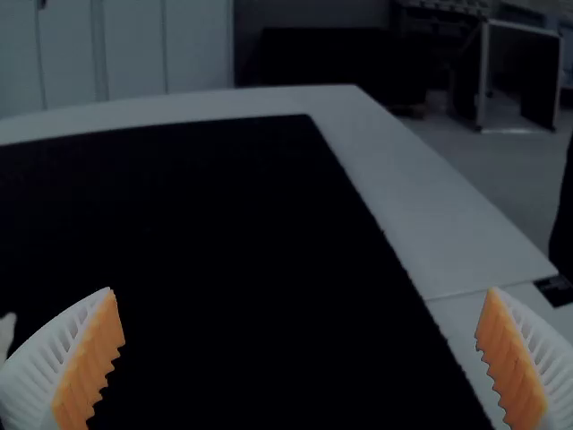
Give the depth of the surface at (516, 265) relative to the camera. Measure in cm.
48.8 centimetres
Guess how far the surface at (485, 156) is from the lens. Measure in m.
2.721 metres
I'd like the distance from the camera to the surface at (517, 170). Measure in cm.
256.0 centimetres
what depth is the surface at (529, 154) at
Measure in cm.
279.6 centimetres
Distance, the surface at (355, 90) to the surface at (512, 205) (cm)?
144.5 centimetres
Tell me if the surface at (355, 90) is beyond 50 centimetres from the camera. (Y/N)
Y
